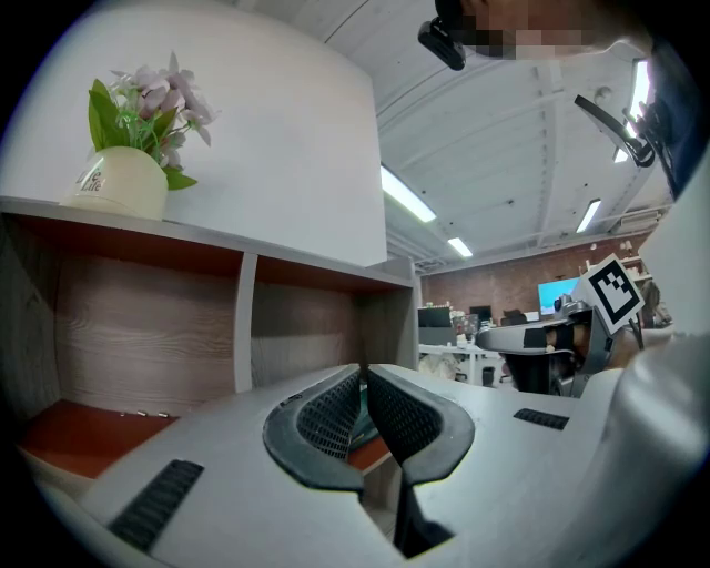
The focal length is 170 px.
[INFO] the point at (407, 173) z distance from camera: 1.844 m
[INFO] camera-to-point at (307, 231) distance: 0.308 m
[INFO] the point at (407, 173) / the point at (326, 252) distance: 2.128 m
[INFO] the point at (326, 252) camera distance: 0.332 m
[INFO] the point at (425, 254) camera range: 4.147 m
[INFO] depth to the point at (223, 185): 0.205 m
